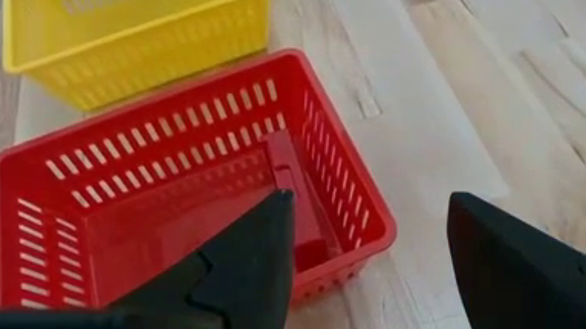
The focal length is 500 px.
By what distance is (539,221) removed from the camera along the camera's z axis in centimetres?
24.0

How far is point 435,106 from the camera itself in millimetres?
284

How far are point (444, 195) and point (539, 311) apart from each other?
191 mm

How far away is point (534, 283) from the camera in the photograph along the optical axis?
0.070 metres

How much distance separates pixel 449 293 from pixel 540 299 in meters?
0.170

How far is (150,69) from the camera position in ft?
0.982

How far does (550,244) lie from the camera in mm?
78

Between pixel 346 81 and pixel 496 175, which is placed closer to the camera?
pixel 496 175

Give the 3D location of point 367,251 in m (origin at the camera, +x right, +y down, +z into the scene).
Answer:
(0.028, 0.032, 0.185)

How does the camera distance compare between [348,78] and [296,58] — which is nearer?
[296,58]

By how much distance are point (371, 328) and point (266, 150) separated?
95 mm

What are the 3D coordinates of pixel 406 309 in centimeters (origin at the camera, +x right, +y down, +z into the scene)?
(5.2, 6.6, 22.9)

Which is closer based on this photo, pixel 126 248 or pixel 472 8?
pixel 126 248

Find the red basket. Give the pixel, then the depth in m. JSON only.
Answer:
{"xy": [181, 193], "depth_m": 0.276}

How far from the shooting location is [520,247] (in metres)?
0.076

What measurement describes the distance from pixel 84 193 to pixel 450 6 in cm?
25.3

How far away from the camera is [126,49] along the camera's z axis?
0.908 ft

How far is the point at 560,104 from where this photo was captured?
0.273 metres
